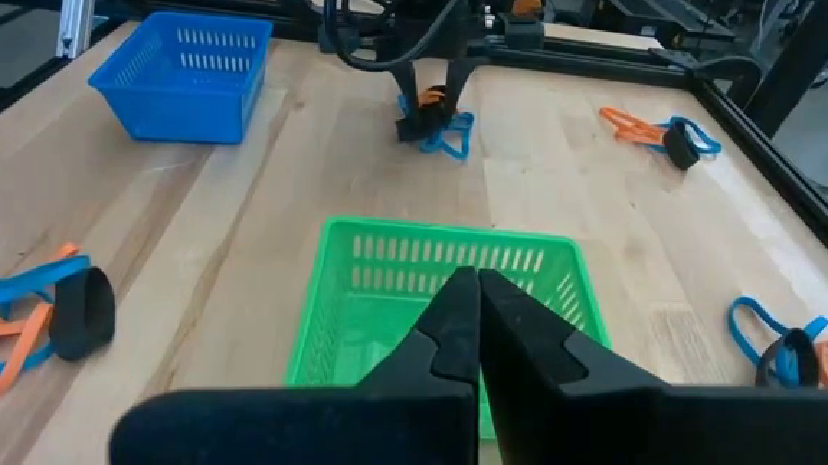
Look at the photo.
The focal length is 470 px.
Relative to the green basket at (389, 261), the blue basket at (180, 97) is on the left in the image.
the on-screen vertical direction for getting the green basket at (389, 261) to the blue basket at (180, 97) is up
